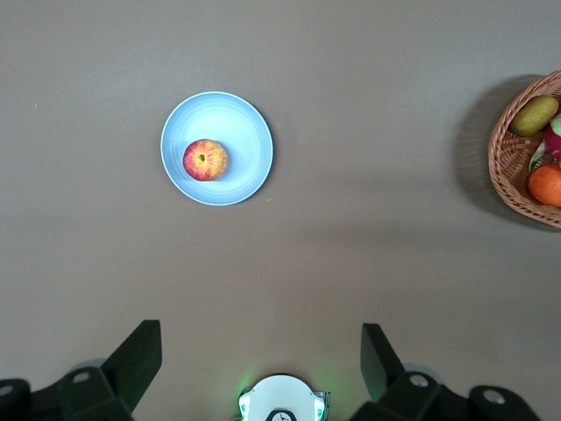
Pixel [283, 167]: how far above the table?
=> Approx. 0.0 in.
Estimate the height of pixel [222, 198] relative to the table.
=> Approx. 0.6 in.
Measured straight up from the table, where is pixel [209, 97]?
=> Approx. 0.6 in.
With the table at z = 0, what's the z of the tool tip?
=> Approx. 19.1 in.
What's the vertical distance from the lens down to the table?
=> Approx. 24.7 in.
